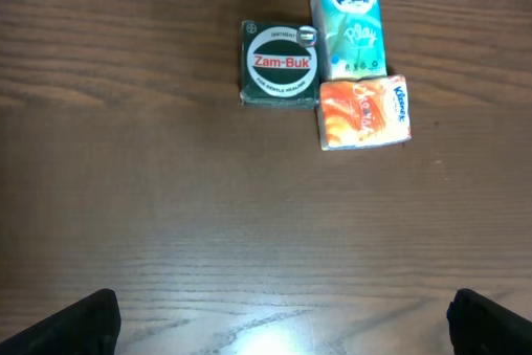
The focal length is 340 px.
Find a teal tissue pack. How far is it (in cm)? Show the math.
Pixel: (346, 19)
Edge pixels: (318, 41), (383, 34)
Span in pixels = √((383 - 318)² + (41 - 34)²) = 65 px
Real span ≈ 5.2 cm
Distance = focal length · real span / span in pixels = 340 · 5.2 / 65 = 27.2 cm
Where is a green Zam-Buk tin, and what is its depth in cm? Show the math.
Pixel: (278, 61)
Edge pixels: (280, 25), (280, 106)
Span in pixels = 106 - 25 = 81 px
Real span ≈ 6.4 cm
Distance = focal length · real span / span in pixels = 340 · 6.4 / 81 = 26.9 cm
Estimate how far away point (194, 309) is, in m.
0.290
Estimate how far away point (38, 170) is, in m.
0.271
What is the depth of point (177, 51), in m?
0.283
